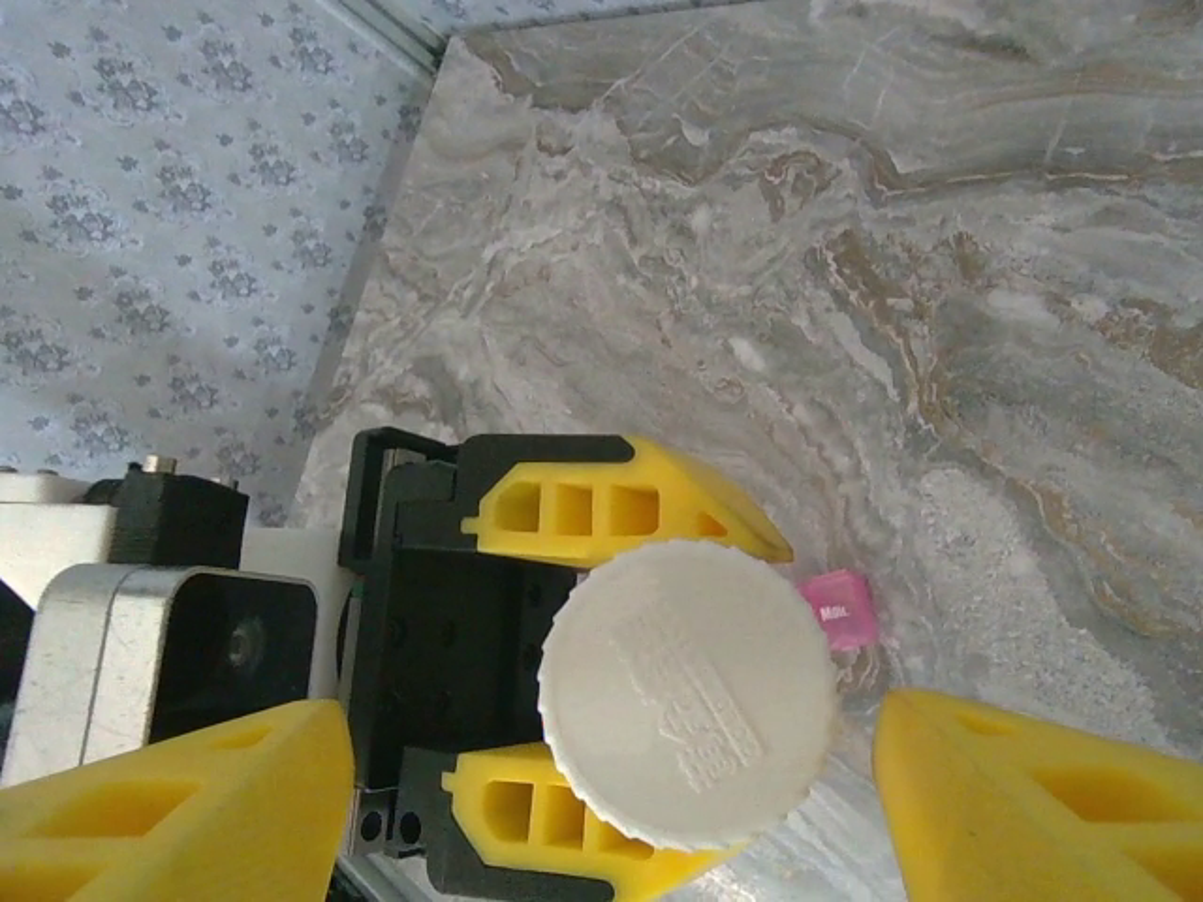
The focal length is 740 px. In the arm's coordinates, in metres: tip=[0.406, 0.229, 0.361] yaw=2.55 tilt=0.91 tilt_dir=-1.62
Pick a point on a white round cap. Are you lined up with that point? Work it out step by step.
White round cap: pixel (687, 675)
Spot straight below the gripper: (641, 726)
Offset right in the image ≈ 0.006 m
Offset up in the image ≈ 0.006 m
Image right, in the arm's axes = (cos(yaw), sin(yaw)) = (cos(2.55), sin(2.55)) = (-0.830, 0.558)
Image up, in the arm's axes = (-sin(yaw), cos(yaw)) = (-0.558, -0.830)
Move = offset right × image right + offset up × image up = 0.006 × (-0.830, 0.558) + 0.006 × (-0.558, -0.830) = (-0.008, -0.002) m
Goal = tip + move = (0.406, 0.229) + (-0.008, -0.002) = (0.398, 0.227) m
Distance to move = √((-0.008)² + (-0.002)²) = 0.008 m
Lined up (within 0.02 m)? 0.008 < 0.02, so yes
